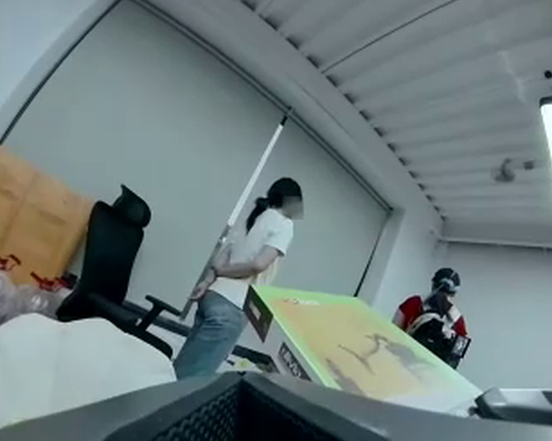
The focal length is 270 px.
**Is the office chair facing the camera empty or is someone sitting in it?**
Empty

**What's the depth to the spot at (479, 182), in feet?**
8.0

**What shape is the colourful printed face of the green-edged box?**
Rectangular

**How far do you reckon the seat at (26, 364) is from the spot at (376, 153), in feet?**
9.4

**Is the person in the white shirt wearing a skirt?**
No, the person in the white shirt is wearing blue jeans.

